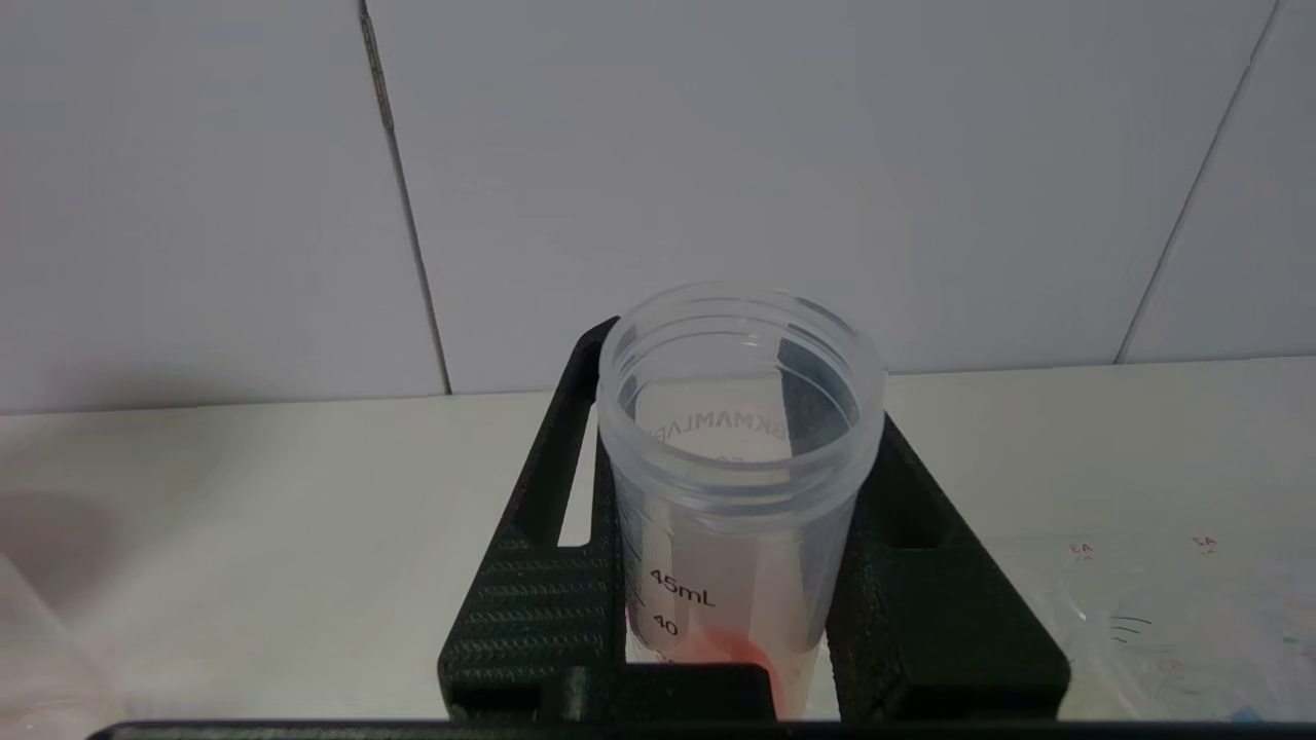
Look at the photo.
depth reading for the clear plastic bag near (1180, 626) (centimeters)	25.6
